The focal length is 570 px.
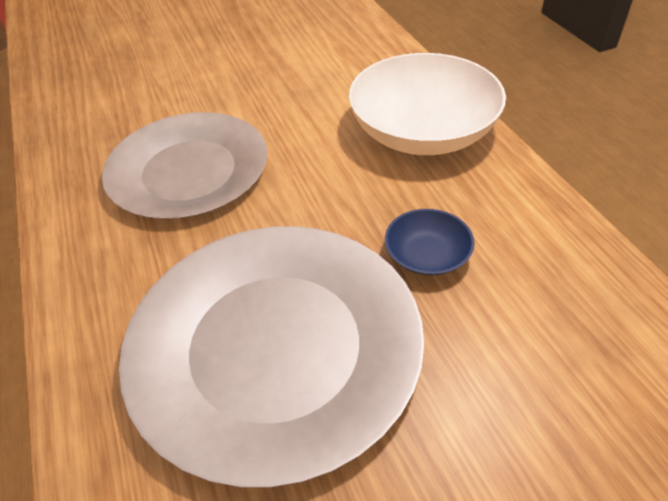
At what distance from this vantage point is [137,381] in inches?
19.41

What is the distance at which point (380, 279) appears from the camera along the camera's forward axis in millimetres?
556

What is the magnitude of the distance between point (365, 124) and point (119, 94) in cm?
38.8

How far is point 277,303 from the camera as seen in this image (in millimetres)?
557

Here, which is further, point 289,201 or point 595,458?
point 289,201

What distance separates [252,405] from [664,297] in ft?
1.30

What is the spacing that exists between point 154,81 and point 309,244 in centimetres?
42.2

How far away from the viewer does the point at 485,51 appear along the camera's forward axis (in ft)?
7.68

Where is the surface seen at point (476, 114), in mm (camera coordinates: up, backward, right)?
(172, -727, 180)

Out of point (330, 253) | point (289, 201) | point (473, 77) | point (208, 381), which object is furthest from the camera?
point (473, 77)

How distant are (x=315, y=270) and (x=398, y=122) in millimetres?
268

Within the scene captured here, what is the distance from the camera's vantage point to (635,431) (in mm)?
460

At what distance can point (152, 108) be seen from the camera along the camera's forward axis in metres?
0.80

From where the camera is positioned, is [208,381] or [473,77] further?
[473,77]

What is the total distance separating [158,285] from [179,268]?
27 mm

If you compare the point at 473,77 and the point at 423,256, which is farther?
the point at 473,77

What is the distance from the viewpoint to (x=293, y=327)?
21.17 inches

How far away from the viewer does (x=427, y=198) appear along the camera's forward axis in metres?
0.65

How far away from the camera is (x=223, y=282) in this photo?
574mm

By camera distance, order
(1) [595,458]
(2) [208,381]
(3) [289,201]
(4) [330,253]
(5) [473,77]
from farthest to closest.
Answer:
(5) [473,77]
(3) [289,201]
(4) [330,253]
(2) [208,381]
(1) [595,458]

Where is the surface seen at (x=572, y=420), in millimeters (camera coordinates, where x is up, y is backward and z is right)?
(-138, -469, 195)

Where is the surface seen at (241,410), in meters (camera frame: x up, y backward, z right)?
(-0.135, -0.484, -0.078)

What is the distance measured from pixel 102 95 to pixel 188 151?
0.21 meters
